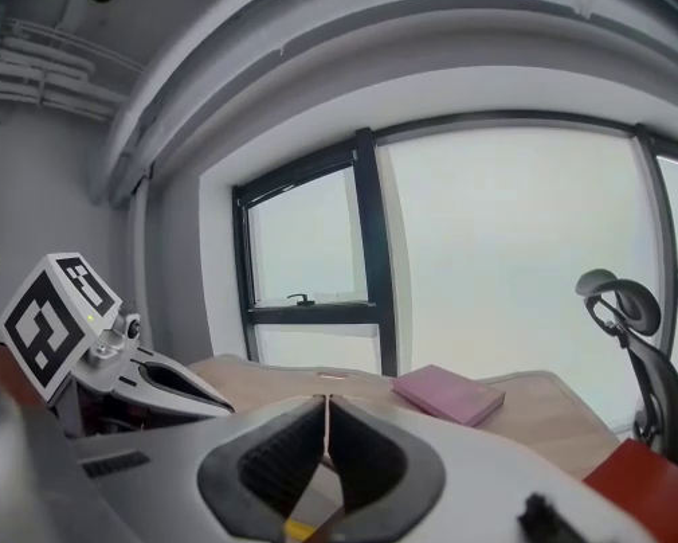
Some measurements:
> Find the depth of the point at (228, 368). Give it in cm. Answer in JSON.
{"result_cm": 73.4}
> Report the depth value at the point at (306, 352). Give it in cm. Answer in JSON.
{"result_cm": 114.1}
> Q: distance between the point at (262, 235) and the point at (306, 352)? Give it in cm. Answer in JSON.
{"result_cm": 80.7}
